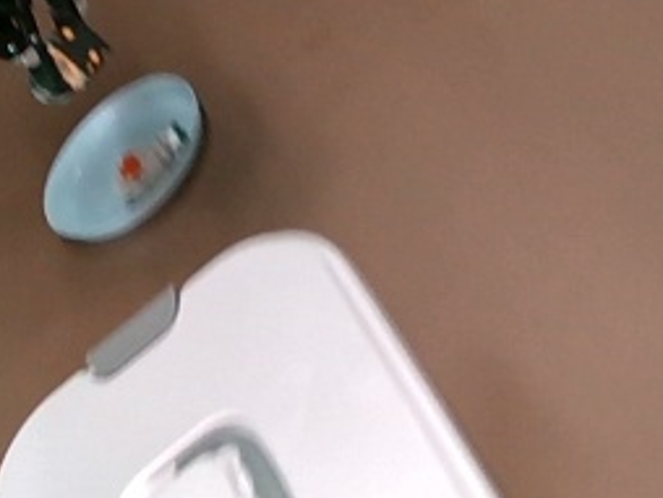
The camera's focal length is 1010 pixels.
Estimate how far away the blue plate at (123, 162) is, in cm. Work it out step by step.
Real span ~ 18.2 cm
Opposite edges: (55, 230), (193, 91)
Span in pixels = sqrt((193 - 55)**2 + (230 - 91)**2) = 196 px
Depth = focal length * real span / span in pixels = 1010 * 18.2 / 196 = 93.8 cm
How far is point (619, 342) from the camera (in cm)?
57.1
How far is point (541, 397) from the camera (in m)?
0.579
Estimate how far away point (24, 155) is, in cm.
109.6
